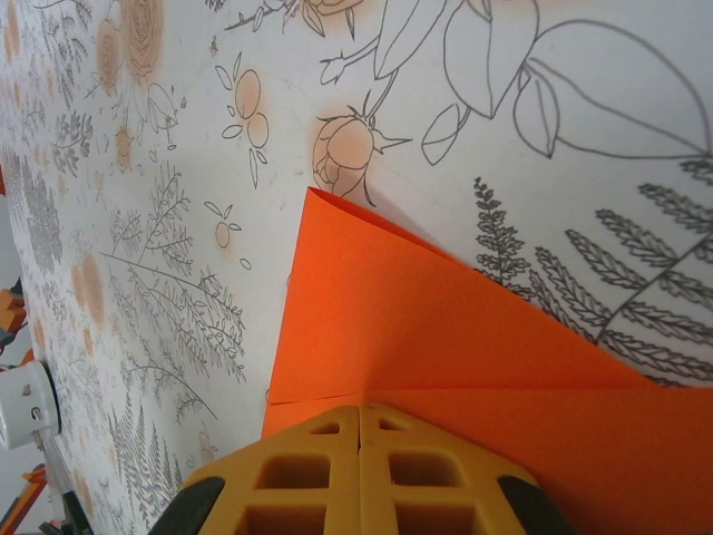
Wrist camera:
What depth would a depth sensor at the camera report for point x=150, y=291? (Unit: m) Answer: 0.189 metres.
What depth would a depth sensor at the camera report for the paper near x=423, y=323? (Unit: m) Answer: 0.078 metres.
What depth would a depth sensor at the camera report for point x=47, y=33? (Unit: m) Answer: 0.253 metres.
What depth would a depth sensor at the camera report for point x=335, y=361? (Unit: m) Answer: 0.097 metres.
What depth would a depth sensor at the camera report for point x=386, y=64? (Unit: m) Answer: 0.078 metres.
